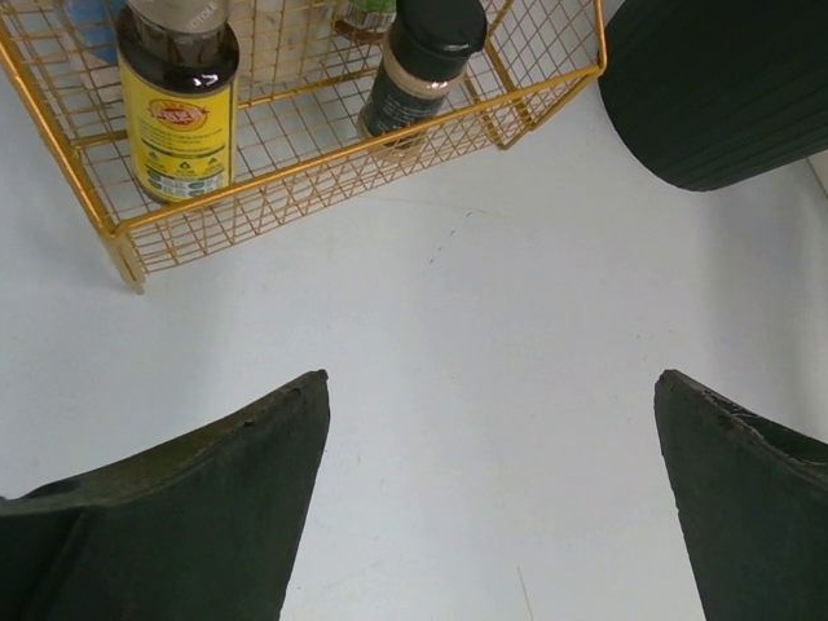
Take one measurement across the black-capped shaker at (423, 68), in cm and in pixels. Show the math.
True span ≈ 3.6 cm
Edge pixels: (382, 56), (456, 79)
Span in the image = √((456 - 382)² + (79 - 56)²) = 77 px
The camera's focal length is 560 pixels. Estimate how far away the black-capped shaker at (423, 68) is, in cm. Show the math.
Distance from the camera = focal length × true span / span in the image = 560 × 3.6 / 77 = 26.2 cm
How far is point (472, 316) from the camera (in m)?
0.376
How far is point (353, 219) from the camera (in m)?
0.351
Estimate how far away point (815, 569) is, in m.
0.074
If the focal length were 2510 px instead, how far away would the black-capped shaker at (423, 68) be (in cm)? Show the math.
Distance from the camera = focal length × true span / span in the image = 2510 × 3.6 / 77 = 117.4 cm
